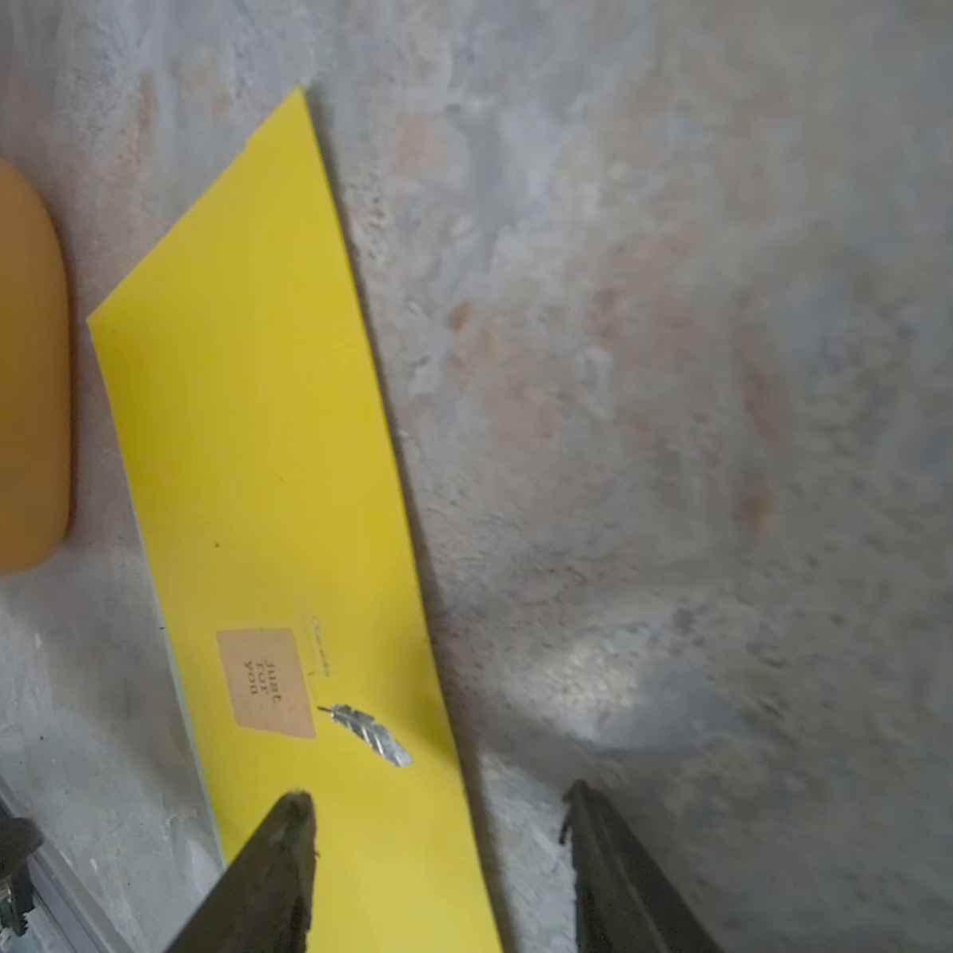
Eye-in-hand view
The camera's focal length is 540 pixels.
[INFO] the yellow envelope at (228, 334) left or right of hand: left
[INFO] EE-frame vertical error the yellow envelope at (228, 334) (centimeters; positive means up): 6.4
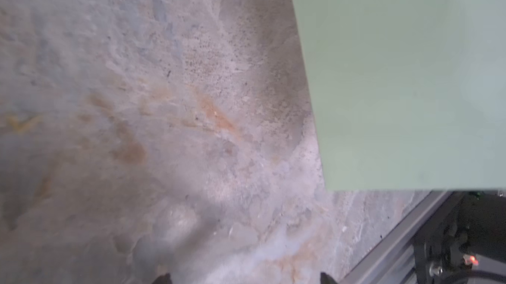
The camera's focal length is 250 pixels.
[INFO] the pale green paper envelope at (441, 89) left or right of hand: right
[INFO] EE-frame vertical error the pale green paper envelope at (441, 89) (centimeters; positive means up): 6.5
